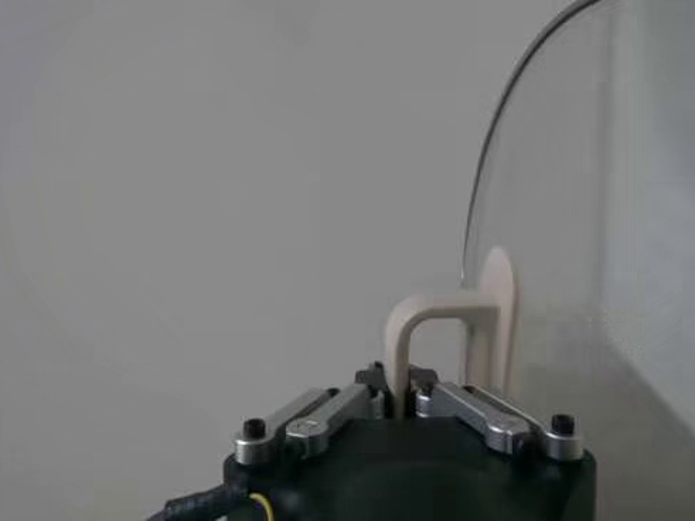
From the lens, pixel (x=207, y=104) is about 588 millimeters away.
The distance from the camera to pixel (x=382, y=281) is 632 millimeters.
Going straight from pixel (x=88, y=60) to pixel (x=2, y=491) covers 740 millimeters.
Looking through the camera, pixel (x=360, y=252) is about 624 millimeters away.
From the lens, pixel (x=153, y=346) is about 696 millimeters away.
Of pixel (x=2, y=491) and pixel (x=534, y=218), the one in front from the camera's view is pixel (x=534, y=218).
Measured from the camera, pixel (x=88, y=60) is 590 millimeters away.
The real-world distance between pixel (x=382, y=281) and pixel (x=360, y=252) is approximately 50 millimeters.
